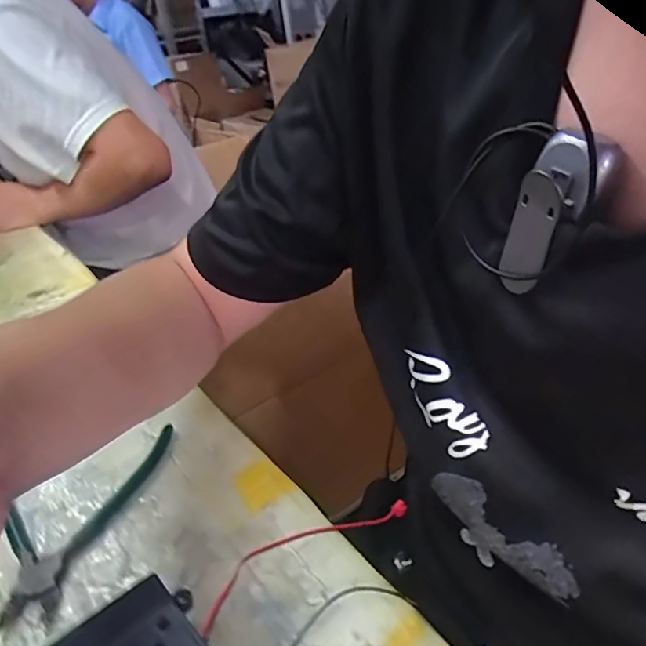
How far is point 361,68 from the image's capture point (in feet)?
0.794

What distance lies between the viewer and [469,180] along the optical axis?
195mm

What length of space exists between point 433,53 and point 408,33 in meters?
0.018

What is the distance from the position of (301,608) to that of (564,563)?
0.132 metres

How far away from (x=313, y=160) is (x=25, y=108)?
2.059ft

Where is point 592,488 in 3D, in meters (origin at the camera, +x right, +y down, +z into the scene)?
(0.113, 0.069, 0.213)

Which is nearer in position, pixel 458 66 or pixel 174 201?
pixel 458 66

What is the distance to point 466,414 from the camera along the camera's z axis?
0.239 meters

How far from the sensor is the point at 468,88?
206 mm

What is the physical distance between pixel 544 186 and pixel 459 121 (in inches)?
2.32

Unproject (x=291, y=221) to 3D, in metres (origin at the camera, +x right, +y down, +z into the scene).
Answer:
(-0.018, -0.058, 0.290)

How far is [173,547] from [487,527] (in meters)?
0.185

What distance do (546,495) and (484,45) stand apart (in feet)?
0.631

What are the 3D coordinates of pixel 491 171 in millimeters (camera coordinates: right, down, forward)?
(63, -57, 190)

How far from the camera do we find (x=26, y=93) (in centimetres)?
68.2

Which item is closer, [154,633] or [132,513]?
[154,633]

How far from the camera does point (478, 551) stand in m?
0.286

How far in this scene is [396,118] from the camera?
0.758 ft

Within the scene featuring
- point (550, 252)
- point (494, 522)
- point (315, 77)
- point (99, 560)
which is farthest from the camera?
point (99, 560)

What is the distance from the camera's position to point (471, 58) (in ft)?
0.678

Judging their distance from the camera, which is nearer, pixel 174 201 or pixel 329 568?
pixel 329 568

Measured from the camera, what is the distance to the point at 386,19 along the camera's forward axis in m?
0.232

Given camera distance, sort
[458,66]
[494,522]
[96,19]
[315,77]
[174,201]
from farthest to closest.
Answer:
1. [96,19]
2. [174,201]
3. [315,77]
4. [494,522]
5. [458,66]
